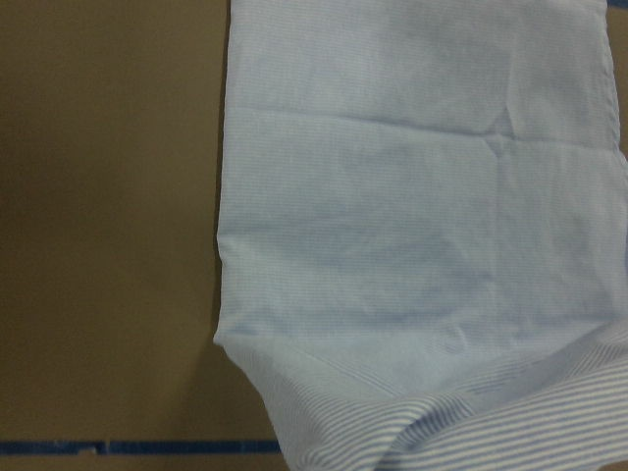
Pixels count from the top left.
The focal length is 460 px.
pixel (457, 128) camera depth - 378 mm.
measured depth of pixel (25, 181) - 323 mm.
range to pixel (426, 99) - 374 mm.
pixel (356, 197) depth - 354 mm.
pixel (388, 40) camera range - 369 mm.
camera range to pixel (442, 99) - 377 mm.
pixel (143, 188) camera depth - 339 mm.
